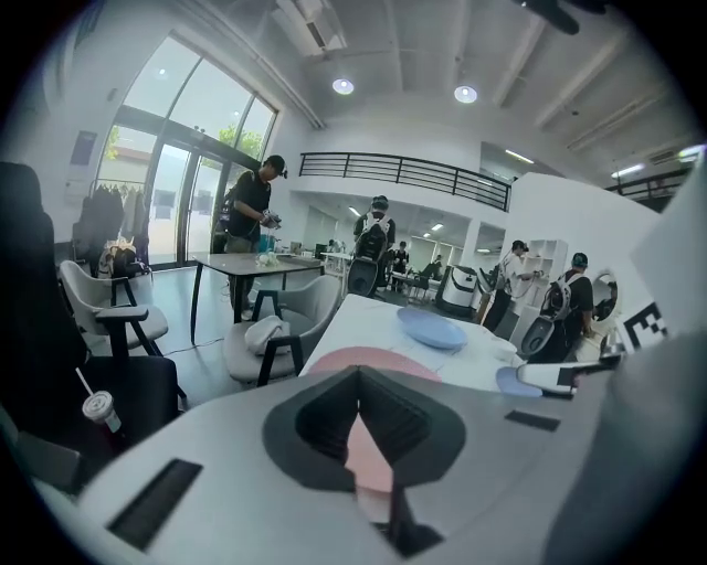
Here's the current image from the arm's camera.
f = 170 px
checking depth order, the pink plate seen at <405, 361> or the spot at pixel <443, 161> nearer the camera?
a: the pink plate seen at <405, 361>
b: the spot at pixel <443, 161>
a

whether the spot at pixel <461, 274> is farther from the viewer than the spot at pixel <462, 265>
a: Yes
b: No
b

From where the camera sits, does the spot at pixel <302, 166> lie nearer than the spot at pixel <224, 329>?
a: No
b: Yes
a

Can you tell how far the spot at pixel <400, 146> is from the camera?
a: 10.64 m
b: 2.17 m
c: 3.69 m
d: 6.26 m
c

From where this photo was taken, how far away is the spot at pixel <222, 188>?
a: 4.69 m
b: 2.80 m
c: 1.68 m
b

